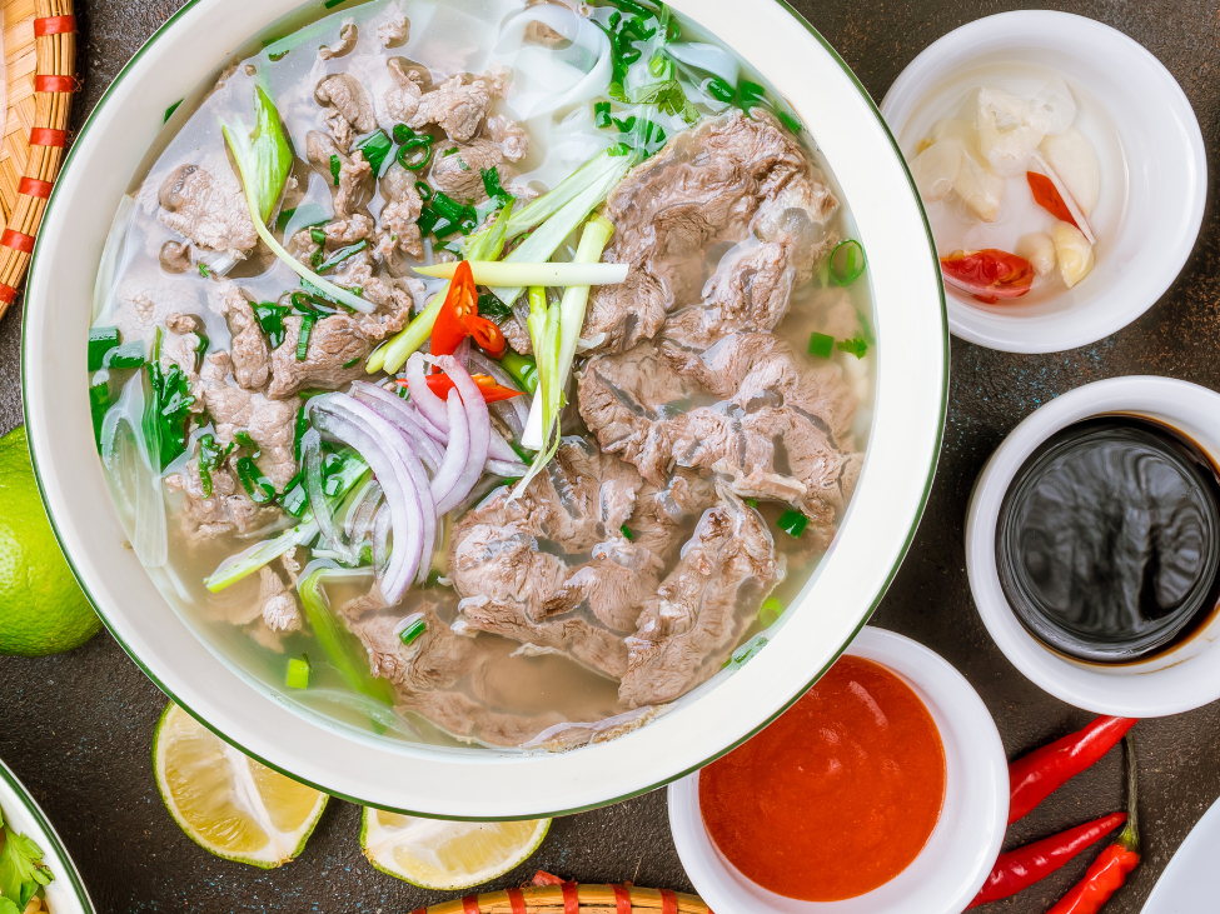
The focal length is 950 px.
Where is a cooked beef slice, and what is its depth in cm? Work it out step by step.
Location: (730, 419)
Endpoints: (582, 384), (852, 446)
Apparent span = √((852 − 582)² + (446 − 384)²) = 277 px
True span ≈ 6.1 cm
Depth = focal length × true span ÷ apparent span = 950 × 6.1 ÷ 277 = 20.9 cm
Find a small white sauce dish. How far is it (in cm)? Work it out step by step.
Location: (1129, 168)
Endpoints: (1021, 13), (1131, 320)
Apparent span = √((1131 − 1021)² + (320 − 13)²) = 326 px
True span ≈ 8.1 cm
Depth = focal length × true span ÷ apparent span = 950 × 8.1 ÷ 326 = 23.6 cm
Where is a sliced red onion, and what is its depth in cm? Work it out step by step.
Location: (392, 482)
Endpoints: (344, 394), (424, 577)
Apparent span = √((424 − 344)² + (577 − 394)²) = 200 px
True span ≈ 4.2 cm
Depth = focal length × true span ÷ apparent span = 950 × 4.2 ÷ 200 = 19.9 cm
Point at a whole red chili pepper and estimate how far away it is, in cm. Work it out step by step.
Location: (1060, 763)
Endpoints: (1009, 799), (1134, 718)
Apparent span = √((1134 − 1009)² + (799 − 718)²) = 149 px
True span ≈ 4.1 cm
Depth = focal length × true span ÷ apparent span = 950 × 4.1 ÷ 149 = 26.1 cm
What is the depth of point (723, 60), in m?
0.206
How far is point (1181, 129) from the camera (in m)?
0.232
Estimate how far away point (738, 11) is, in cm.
19.4
